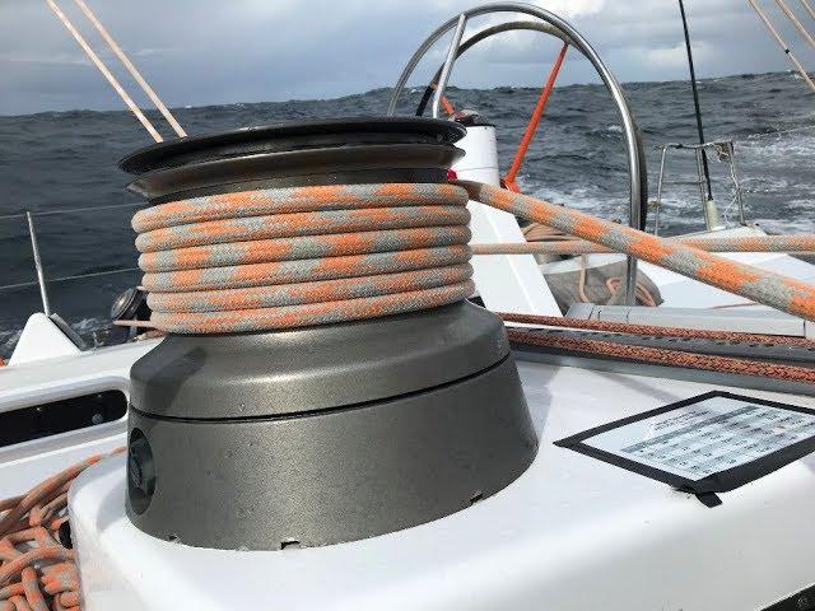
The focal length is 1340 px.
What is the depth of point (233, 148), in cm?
71.8
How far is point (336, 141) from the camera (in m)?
0.72
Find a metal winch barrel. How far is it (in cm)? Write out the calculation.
Position in the image: (317, 381)
Opposite edges: (317, 121), (317, 545)
Apparent span = 545 - 121 = 424 px
Actual span ≈ 22.5 cm
Distance from the camera = focal length · actual span / apparent span = 1340 · 22.5 / 424 = 71.1 cm
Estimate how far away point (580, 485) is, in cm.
72.7
